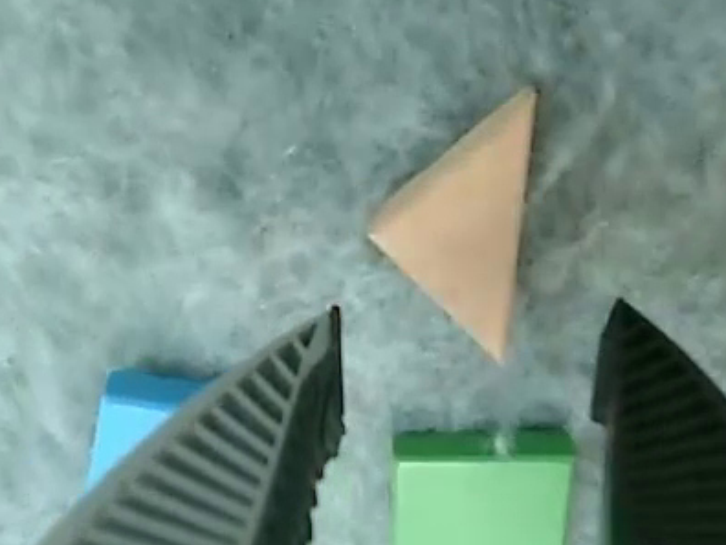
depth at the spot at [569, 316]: 0.147 m
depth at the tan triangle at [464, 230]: 0.129 m
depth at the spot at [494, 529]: 0.166 m
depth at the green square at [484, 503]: 0.162 m
